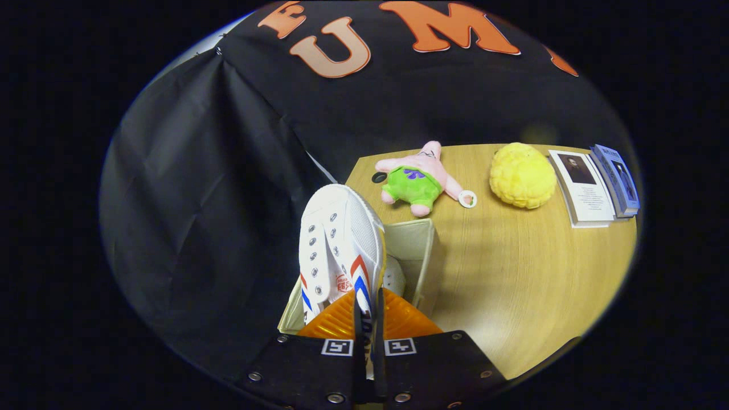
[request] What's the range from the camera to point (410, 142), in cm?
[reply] roughly 72.0 centimeters
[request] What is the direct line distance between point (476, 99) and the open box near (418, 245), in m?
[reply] roughly 0.566 meters
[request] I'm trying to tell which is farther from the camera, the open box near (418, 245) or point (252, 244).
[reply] point (252, 244)
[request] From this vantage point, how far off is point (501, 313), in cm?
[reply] roughly 22.7 centimeters
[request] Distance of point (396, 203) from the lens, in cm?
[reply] roughly 53.7 centimeters
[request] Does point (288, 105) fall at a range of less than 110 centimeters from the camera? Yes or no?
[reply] yes
